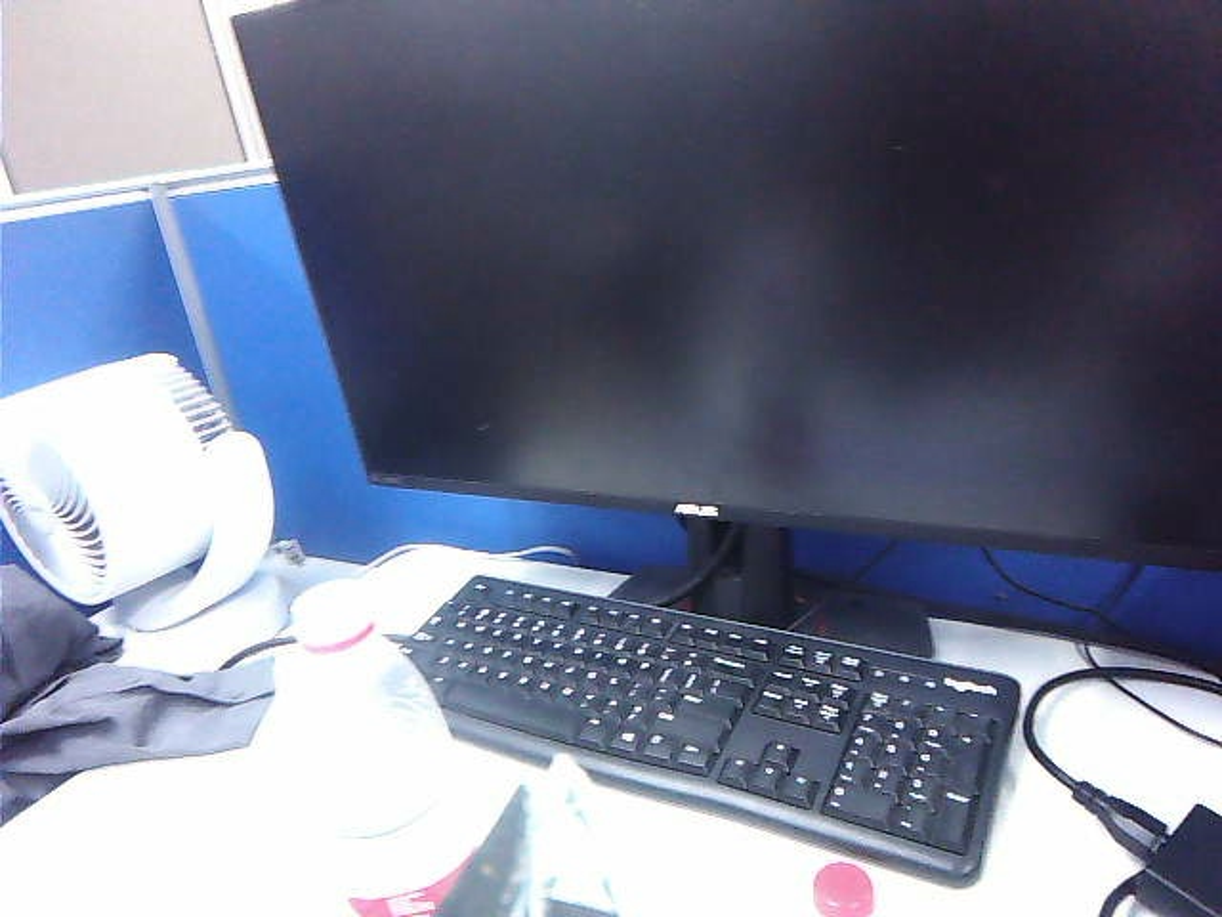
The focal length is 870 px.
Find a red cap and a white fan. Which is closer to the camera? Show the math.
Red cap: pixel (842, 883), depth ≈ 45.1 cm
White fan: pixel (128, 476), depth ≈ 72.6 cm
Depths: 45.1 < 72.6
Answer: red cap
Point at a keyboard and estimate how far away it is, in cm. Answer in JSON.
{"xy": [860, 749], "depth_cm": 52.0}
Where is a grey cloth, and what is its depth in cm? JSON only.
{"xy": [100, 715], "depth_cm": 63.4}
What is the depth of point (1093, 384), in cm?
44.2
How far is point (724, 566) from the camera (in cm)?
64.4
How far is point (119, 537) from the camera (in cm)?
72.5
